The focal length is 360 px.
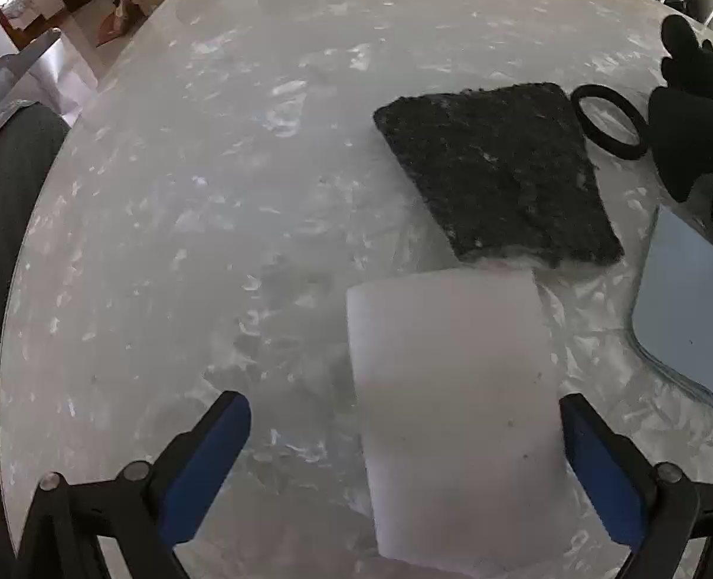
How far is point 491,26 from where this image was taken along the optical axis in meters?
0.166

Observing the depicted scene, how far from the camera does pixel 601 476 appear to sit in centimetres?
6.5

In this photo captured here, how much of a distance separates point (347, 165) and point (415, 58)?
79 millimetres

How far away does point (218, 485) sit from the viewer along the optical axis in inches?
3.31

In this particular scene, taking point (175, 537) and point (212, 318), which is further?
point (212, 318)

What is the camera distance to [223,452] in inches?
3.55

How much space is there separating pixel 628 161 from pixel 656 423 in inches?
4.74

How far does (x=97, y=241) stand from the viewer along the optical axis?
14.9 centimetres

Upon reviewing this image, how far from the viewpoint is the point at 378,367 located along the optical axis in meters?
0.102

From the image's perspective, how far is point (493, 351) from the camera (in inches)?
3.76

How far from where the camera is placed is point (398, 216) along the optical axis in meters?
0.132

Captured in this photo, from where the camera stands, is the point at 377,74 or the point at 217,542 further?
the point at 377,74

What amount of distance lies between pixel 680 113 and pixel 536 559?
0.643 ft

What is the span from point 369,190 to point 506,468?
108 mm

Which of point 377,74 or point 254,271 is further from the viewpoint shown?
point 377,74

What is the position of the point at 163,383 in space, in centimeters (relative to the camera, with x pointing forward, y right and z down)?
(12.3, -7.6, 3.6)

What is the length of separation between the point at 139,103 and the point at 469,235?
8.49 inches

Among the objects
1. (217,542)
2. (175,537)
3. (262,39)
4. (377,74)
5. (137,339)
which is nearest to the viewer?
(175,537)

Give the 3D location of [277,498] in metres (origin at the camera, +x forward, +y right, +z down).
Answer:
(0.107, -0.029, 0.071)

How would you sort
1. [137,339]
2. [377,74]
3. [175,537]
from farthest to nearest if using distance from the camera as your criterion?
[377,74]
[137,339]
[175,537]

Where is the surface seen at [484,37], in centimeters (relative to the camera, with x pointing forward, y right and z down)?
(16.3, 6.9, -14.7)

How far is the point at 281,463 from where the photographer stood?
11.0 cm

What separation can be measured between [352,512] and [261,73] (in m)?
0.208
